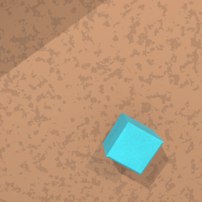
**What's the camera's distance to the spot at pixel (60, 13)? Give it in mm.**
156

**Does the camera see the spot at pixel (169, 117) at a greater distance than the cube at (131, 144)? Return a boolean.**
true

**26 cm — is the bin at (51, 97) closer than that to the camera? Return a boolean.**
true

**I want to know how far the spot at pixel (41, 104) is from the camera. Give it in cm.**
16.6

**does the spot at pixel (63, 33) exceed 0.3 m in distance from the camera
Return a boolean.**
false

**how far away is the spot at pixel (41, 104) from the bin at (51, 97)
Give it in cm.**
0.8

